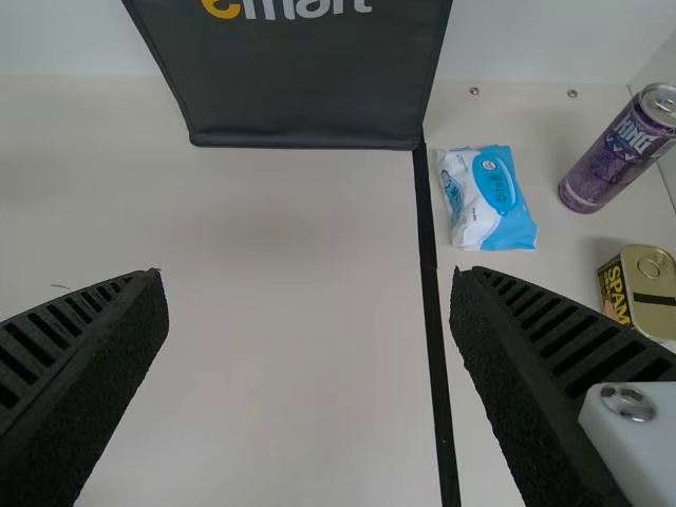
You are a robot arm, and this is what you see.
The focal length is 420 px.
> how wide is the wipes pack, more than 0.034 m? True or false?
True.
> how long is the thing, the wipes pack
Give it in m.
0.116 m.
